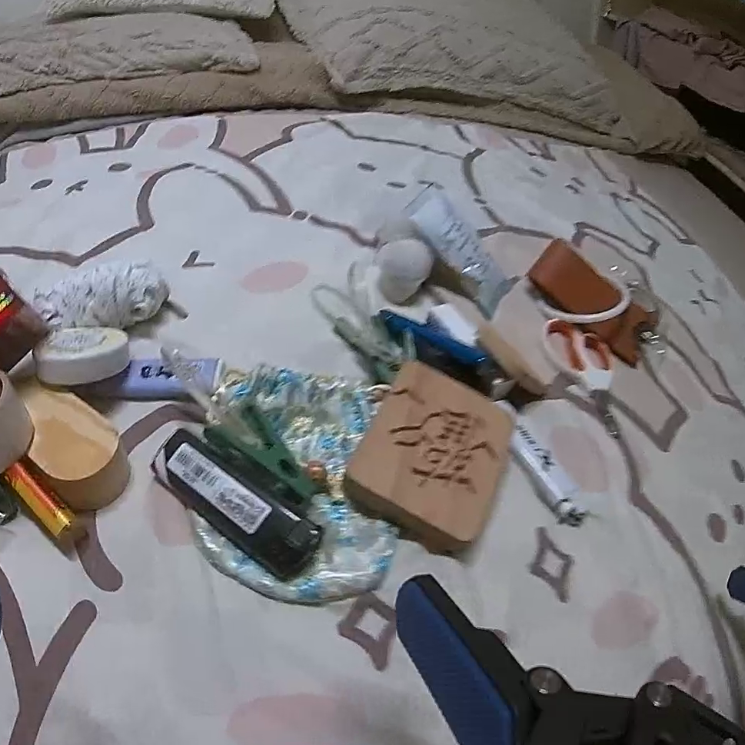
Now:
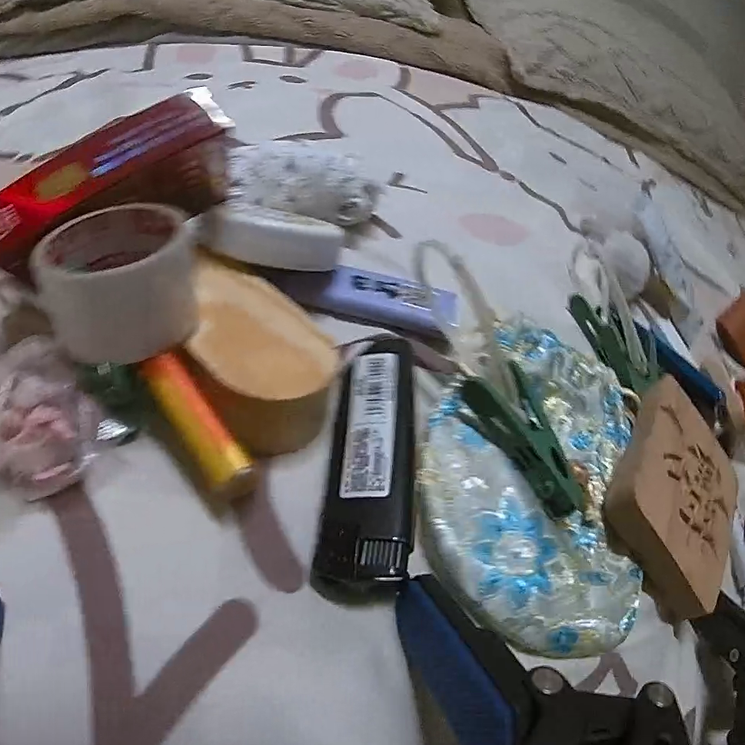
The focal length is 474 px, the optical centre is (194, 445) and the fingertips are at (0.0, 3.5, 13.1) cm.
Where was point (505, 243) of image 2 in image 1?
[283, 288]
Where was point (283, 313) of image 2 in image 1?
[84, 416]
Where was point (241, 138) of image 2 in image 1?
[70, 252]
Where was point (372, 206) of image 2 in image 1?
[158, 300]
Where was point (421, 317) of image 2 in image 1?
[186, 388]
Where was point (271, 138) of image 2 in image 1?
[93, 247]
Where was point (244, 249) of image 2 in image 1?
[58, 377]
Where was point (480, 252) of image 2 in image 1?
[254, 307]
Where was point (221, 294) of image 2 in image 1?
[46, 412]
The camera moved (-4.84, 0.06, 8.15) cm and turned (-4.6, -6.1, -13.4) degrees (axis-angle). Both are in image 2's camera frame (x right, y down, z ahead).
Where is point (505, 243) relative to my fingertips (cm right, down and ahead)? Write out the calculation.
In image 1: (283, 288)
Lens distortion: too large to triangulate
Depth by eye ≈ 18.4 cm
Right of the camera ≈ 15.6 cm
Down from the camera ≈ -10.2 cm
Offset = (right, down, depth) - fingertips = (15.6, -10.2, 18.4) - (0.0, 3.5, 13.1) = (15.6, -13.7, 5.3) cm
Between the fingers? no
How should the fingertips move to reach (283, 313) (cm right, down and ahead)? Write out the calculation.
In image 1: (84, 416)
Lens distortion: small
Without the rotation = (84, 416) rotated by (4.6, 6.1, 13.4) degrees = (149, 360)
Parallax in x = 149 - 283 = -134 px
Pixels from centre = 149 - 194 = -45 px
Depth = (focal length * move right - pixels from centre * move ahead) / parallax = (474 * (-4.84) - (-45) * 8.15) / (-134) = (-2294.16 - (-366.75)) / (-134) = -1927.41 / (-134) = 14.4 cm
Right of the camera ≈ 2.8 cm
Down from the camera ≈ -4.2 cm
Offset = (right, down, depth) - fingertips = (2.8, -4.2, 14.4) - (0.0, 3.5, 13.1) = (2.8, -7.7, 1.3) cm
Between the fingers? no
